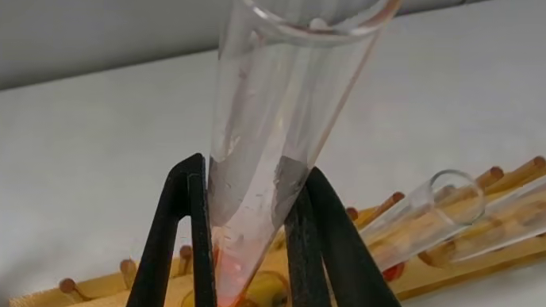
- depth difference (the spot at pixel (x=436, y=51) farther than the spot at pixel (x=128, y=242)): 11.8 cm
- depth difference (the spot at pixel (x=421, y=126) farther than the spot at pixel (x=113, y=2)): 7.3 cm
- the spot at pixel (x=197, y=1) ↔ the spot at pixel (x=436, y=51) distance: 20.2 cm
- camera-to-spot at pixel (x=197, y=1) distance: 35.7 cm
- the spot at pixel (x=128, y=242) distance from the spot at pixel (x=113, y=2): 15.7 cm
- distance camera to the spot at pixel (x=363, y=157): 38.2 cm
